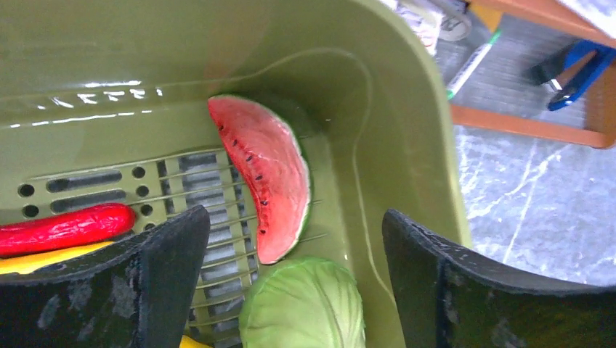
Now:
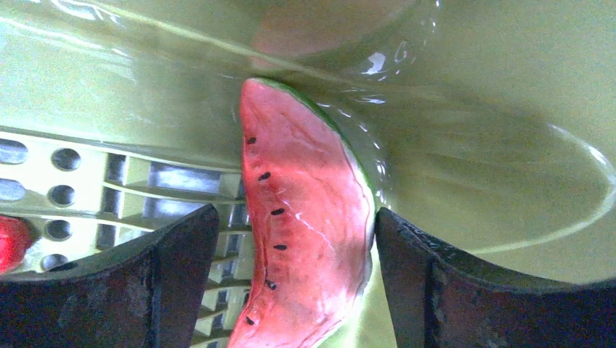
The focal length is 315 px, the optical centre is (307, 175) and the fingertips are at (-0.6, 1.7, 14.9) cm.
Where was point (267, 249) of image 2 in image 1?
[253, 182]
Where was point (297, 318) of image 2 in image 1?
[285, 214]
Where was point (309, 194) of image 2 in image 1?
[259, 141]
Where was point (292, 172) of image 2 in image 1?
[246, 134]
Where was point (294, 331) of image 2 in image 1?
[287, 223]
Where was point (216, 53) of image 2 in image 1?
[188, 91]
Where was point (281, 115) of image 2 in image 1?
[230, 108]
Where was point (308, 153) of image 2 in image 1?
[249, 120]
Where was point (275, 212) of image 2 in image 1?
[248, 159]
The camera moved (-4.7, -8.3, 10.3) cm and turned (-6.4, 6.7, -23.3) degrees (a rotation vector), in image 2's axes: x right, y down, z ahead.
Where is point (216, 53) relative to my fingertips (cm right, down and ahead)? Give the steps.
In image 1: (188, 91)
Lens distortion: small
With the camera's turn undone = (188, 91) rotated by (6.4, -6.7, 23.3) degrees = (194, -5)
Parallax in y = -5 - 53 = -58 px
Pixels from centre = -5 - 175 = -180 px
Depth = (focal length * move down - pixels from centre * move ahead) / parallax = (315 * (-8.3) - (-180) * 10.3) / (-58) = (-2614.5 - (-1854)) / (-58) = -760.5 / (-58) = 13.1 cm
Right of the camera = (x - centre x) * depth / focal length = (216 - 307) * 13.1 / 315 = -3.8 cm
Down from the camera = (y - centre y) * depth / focal length = (53 - 175) * 13.1 / 315 = -5.1 cm
Offset = (right, down, depth) - fingertips = (-3.8, -5.1, 13.1) - (-0.6, 1.7, 14.9) = (-3.2, -6.8, -1.8) cm
Would closing now pinch that exact spot? no
